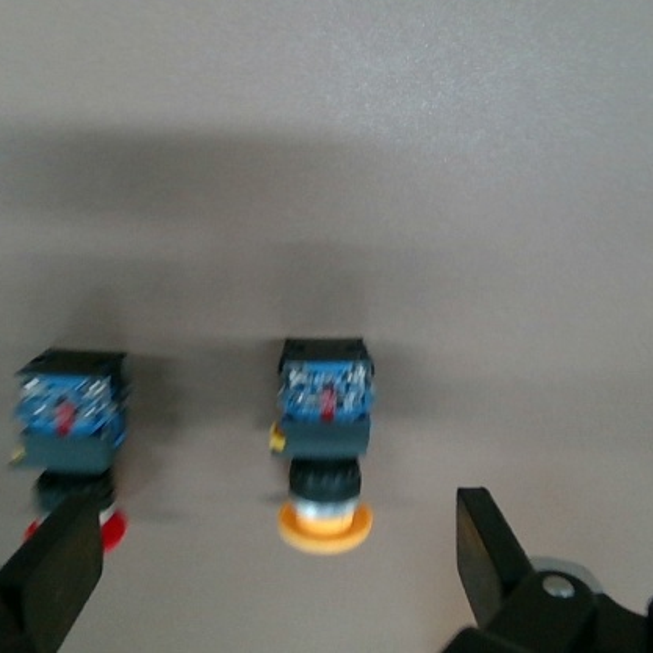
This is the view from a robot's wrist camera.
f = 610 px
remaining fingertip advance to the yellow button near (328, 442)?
~6.8 cm.
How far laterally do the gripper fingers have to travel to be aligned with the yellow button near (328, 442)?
Right: 1.5 cm.
